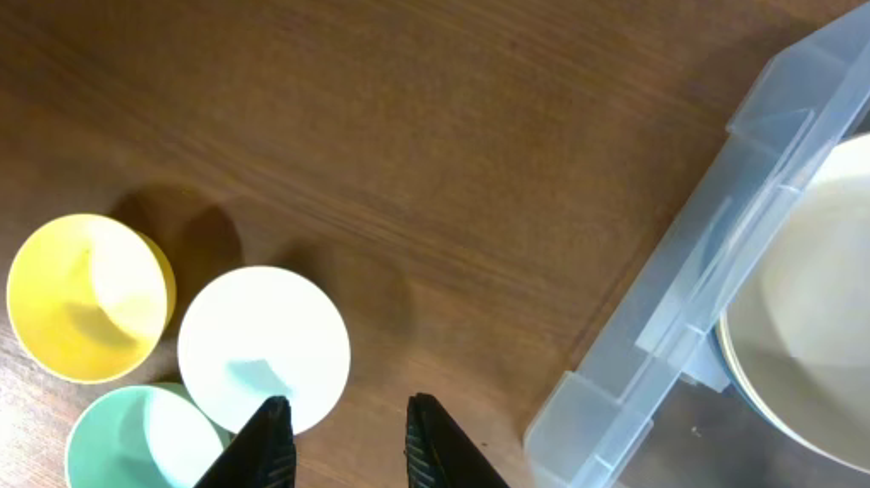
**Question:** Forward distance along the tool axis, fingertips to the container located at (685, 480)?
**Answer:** 8.3 in

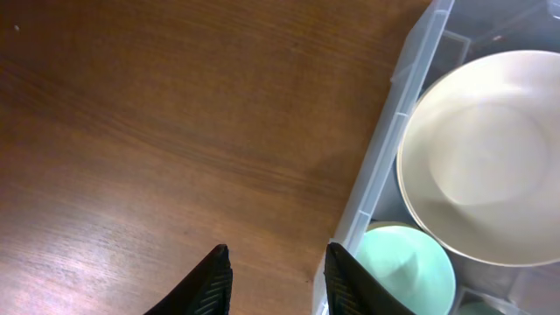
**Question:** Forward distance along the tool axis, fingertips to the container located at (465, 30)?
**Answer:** 11.3 in

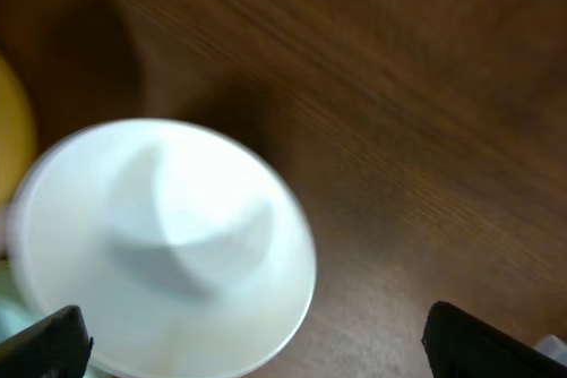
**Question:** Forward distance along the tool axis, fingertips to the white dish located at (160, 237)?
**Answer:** 3.7 in

